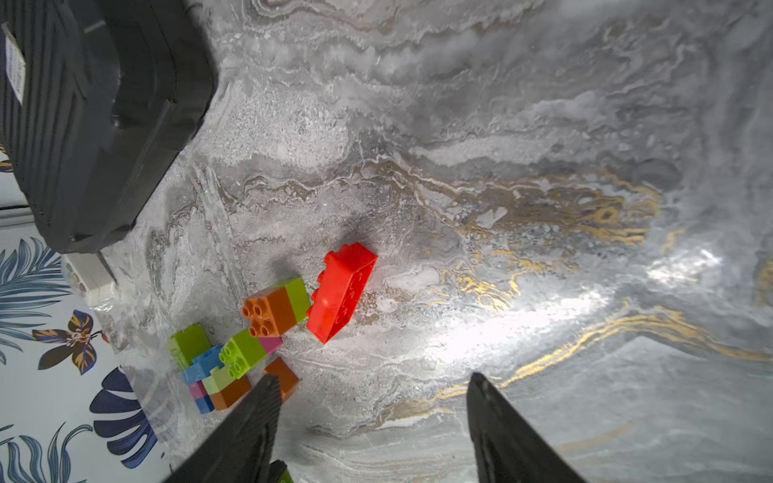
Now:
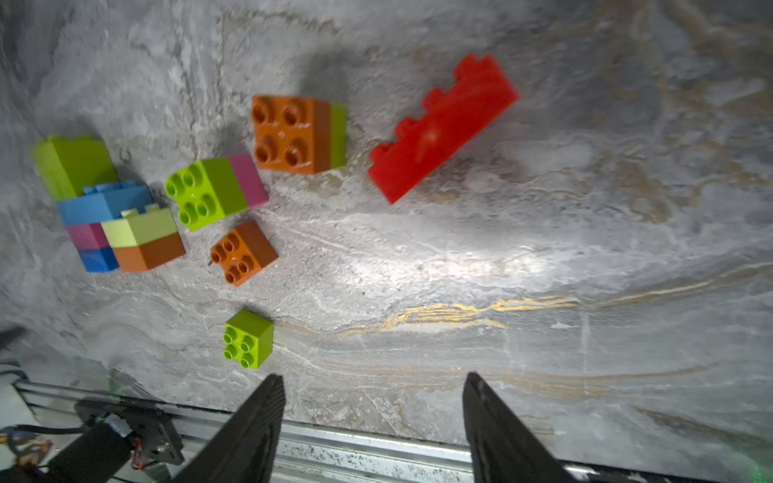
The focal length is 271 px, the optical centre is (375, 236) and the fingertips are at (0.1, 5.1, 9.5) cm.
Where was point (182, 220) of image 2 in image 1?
[231, 375]
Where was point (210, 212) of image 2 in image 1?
[242, 367]
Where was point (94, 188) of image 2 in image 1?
[195, 359]
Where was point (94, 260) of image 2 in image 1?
[202, 405]
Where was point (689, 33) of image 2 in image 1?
[448, 194]
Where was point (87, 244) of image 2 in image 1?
[197, 395]
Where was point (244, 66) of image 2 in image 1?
[251, 268]
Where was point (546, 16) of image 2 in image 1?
[373, 206]
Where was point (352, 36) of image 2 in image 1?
[292, 241]
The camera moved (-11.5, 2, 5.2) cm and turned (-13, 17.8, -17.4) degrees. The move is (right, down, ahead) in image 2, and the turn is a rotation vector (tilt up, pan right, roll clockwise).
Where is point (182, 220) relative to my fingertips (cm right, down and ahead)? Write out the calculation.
Same point in image 1: (231, 375)
Lens distortion: small
Without the rotation = (231, 375) rotated by (13, -17.8, 17.4) degrees = (80, 261)
Shift in x = 80 - 182 = -102 px
Pixels from centre = 80 - 375 = -295 px
Depth = (focal length * move right - pixels from centre * move ahead) / shift = (271 * (-11.5) - (-295) * 5.2) / (-102) = (-3116.5 - (-1534)) / (-102) = -1582.5 / (-102) = 15.5 cm
Right of the camera = (x - centre x) * depth / focal length = (182 - 375) * 15.5 / 271 = -11.0 cm
Down from the camera = (y - centre y) * depth / focal length = (220 - 236) * 15.5 / 271 = -0.9 cm
From the fingertips = (right, down, depth) - fingertips = (-11.0, -0.9, 15.5) - (0.1, 5.1, 9.5) = (-11.1, -6.0, 6.0) cm
Between the fingers? no
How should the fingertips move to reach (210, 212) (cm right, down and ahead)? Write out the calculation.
Same point in image 1: (242, 367)
Lens distortion: small
Without the rotation = (242, 367) rotated by (13, -17.8, 17.4) degrees = (98, 255)
Shift in x = 98 - 210 = -112 px
Pixels from centre = 98 - 375 = -277 px
Depth = (focal length * move right - pixels from centre * move ahead) / shift = (271 * (-11.5) - (-277) * 5.2) / (-112) = (-3116.5 - (-1440.4)) / (-112) = -1676.1 / (-112) = 15.0 cm
Right of the camera = (x - centre x) * depth / focal length = (210 - 375) * 15.0 / 271 = -9.1 cm
Down from the camera = (y - centre y) * depth / focal length = (212 - 236) * 15.0 / 271 = -1.3 cm
From the fingertips = (right, down, depth) - fingertips = (-9.1, -1.3, 15.0) - (0.1, 5.1, 9.5) = (-9.2, -6.4, 5.5) cm
Between the fingers? no
